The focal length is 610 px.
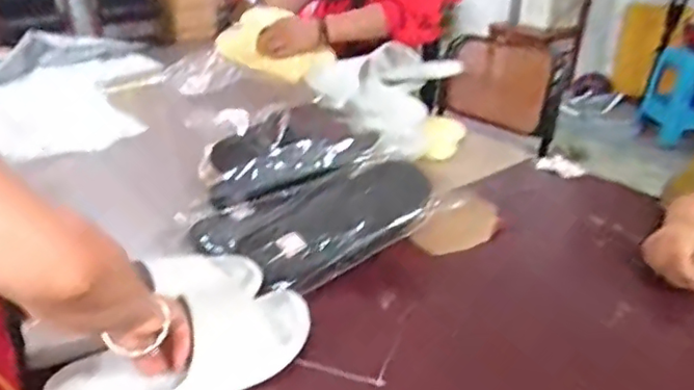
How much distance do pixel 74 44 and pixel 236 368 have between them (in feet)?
7.913

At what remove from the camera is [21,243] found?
0.350m

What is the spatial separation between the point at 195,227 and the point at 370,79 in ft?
1.848

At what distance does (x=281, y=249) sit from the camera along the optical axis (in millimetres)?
824

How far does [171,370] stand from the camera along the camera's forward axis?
2.054ft

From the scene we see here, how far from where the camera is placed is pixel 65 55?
8.455 feet

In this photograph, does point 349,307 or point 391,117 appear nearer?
point 349,307

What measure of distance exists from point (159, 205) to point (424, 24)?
782mm

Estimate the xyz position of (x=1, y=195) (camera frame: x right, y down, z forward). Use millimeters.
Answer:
(-202, 0, 340)

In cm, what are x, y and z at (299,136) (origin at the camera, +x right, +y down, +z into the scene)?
(-7.3, -8.9, 92.1)

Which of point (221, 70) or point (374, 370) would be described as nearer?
point (374, 370)

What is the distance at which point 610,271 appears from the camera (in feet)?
2.894

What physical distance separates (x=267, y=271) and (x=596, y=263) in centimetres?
47.1

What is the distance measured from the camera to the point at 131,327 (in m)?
0.563

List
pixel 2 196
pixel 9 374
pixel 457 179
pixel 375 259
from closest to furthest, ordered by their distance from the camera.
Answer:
pixel 2 196 → pixel 9 374 → pixel 375 259 → pixel 457 179

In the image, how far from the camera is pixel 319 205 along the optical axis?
0.868m

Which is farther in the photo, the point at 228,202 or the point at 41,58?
the point at 41,58

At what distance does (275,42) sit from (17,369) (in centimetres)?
93.9

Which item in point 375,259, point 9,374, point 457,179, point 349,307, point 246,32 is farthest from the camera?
point 246,32

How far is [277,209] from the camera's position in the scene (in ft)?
2.870

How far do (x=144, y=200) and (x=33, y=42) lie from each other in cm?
192.2

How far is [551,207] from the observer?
3.419ft

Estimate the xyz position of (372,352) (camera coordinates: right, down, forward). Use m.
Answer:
(0.028, 0.177, 0.695)
